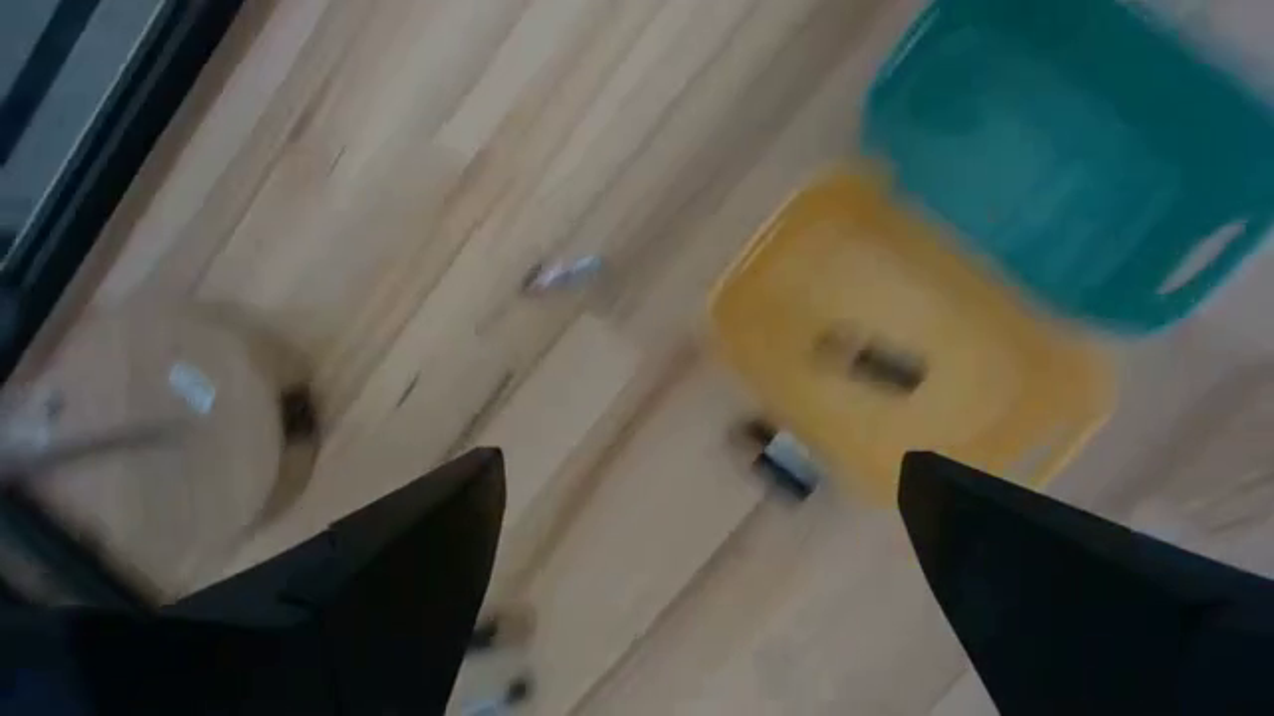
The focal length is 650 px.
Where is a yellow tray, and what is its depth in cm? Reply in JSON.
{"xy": [896, 358], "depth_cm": 31.7}
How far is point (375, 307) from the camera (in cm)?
35.2
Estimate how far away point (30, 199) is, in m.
0.355
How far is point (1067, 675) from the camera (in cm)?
7.1
